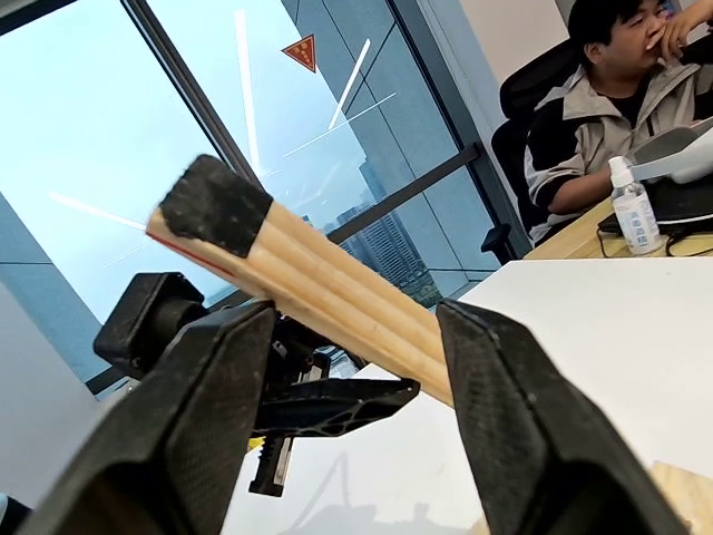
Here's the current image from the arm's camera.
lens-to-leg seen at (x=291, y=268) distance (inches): 4.3
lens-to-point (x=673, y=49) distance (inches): 32.8
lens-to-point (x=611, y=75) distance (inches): 36.3
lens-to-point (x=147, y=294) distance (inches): 6.2
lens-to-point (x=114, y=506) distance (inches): 1.9
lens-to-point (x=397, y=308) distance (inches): 5.2
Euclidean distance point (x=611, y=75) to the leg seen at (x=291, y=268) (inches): 48.4
